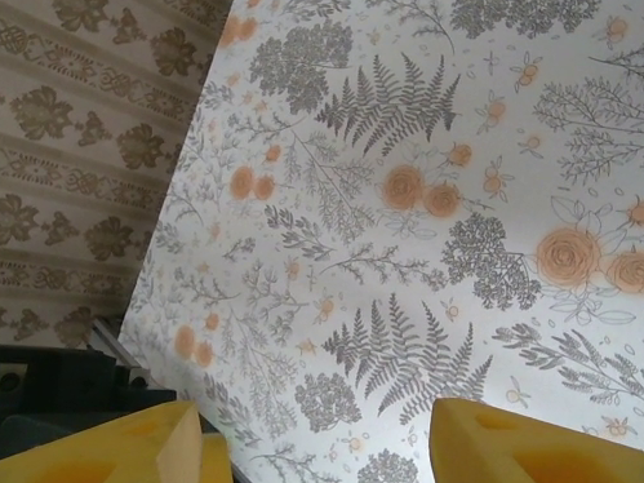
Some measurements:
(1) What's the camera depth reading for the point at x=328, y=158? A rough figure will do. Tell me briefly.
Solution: Roughly 505 mm from the viewpoint.
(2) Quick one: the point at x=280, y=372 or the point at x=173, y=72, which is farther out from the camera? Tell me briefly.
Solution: My answer is the point at x=173, y=72.
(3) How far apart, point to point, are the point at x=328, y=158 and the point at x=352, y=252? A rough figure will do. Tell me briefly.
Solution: Roughly 103 mm in a straight line.
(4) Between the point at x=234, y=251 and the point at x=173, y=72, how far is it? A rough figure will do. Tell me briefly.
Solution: roughly 309 mm
